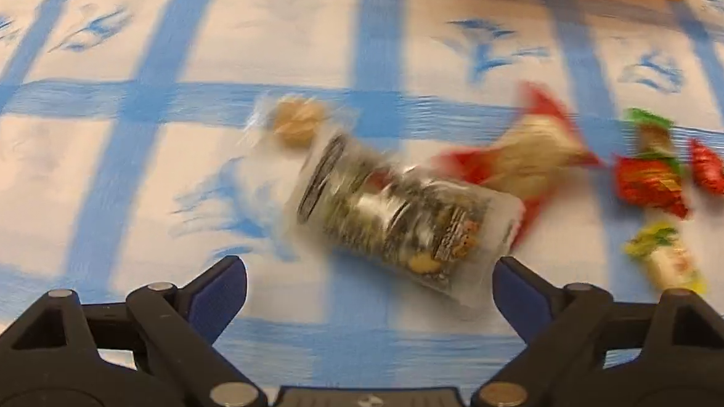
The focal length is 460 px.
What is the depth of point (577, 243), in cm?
18.5
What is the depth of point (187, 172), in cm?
19.8
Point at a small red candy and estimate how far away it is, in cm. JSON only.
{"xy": [643, 182], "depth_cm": 18.1}
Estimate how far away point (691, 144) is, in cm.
20.1
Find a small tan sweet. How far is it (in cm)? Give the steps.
Pixel: (297, 119)
Edge pixels: (282, 143), (309, 98)
Size in pixels = √((309 - 282)² + (143 - 98)²) = 52 px
True size ≈ 2.5 cm
Depth = focal length × true size / size in pixels = 460 × 2.5 / 52 = 22.1 cm
